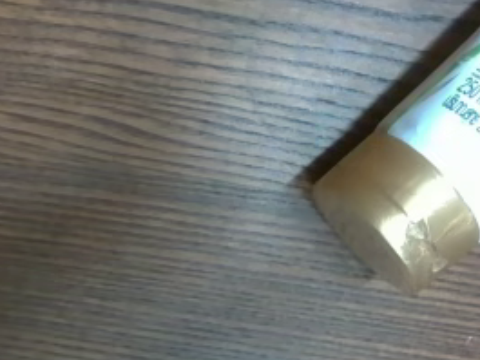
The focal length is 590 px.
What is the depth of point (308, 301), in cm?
22.3
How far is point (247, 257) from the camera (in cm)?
22.1
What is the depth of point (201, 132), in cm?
21.4
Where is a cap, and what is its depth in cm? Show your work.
Position in the image: (393, 208)
Edge pixels: (347, 155), (445, 266)
Size in the image = √((445 − 347)² + (266 − 155)²) = 148 px
True size ≈ 4.5 cm
Depth = focal length × true size ÷ size in the image = 590 × 4.5 ÷ 148 = 17.9 cm
